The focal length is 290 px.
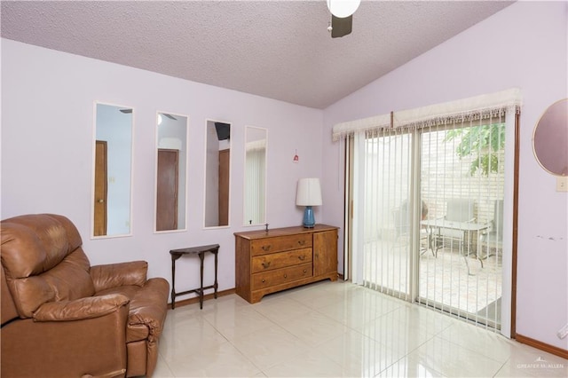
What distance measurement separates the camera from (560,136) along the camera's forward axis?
7.41 ft

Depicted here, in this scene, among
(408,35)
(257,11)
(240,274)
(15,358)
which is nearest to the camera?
(15,358)

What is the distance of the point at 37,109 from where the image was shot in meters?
2.43

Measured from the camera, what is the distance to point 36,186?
242 cm

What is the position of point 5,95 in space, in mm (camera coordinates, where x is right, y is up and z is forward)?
(-2222, 748, 2297)

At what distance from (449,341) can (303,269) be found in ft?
5.53

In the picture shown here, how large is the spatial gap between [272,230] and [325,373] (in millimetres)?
1952

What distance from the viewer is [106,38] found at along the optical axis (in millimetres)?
2404

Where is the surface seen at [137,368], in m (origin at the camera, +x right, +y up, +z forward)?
(-0.97, -1.18, 1.89)

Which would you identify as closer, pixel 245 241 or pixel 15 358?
pixel 15 358

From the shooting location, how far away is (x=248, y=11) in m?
2.28

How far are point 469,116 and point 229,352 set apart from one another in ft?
9.84

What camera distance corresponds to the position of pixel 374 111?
3652 mm

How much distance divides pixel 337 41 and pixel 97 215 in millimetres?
2797

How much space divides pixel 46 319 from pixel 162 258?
138 centimetres

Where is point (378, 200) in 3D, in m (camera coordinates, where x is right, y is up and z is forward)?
(1.18, -0.14, 3.60)

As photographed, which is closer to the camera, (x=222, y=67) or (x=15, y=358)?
(x=15, y=358)

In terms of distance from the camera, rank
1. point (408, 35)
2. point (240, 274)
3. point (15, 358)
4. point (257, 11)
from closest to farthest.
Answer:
point (15, 358)
point (257, 11)
point (408, 35)
point (240, 274)

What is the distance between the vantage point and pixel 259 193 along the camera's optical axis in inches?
148

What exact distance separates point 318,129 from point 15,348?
153 inches

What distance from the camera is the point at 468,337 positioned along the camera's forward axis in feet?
8.30

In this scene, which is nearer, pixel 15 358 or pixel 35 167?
pixel 15 358

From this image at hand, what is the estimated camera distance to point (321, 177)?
443cm
